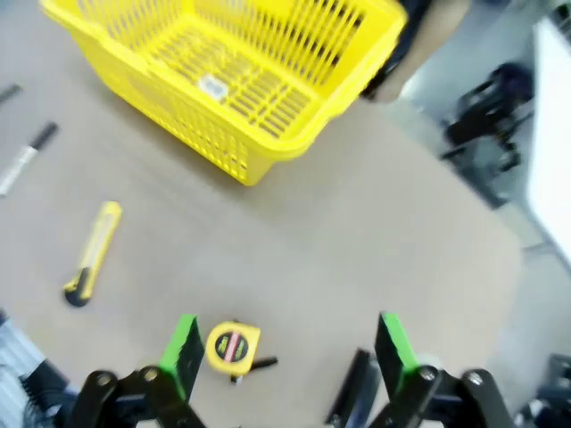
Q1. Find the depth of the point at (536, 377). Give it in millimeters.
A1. 1468 mm

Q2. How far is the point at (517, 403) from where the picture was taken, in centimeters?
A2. 139.8 cm

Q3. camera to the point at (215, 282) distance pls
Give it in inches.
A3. 15.2 in

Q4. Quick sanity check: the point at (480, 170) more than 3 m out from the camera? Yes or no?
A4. no

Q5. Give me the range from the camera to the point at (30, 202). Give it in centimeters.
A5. 35.1 cm

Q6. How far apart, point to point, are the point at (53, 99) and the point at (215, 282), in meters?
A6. 0.382 m

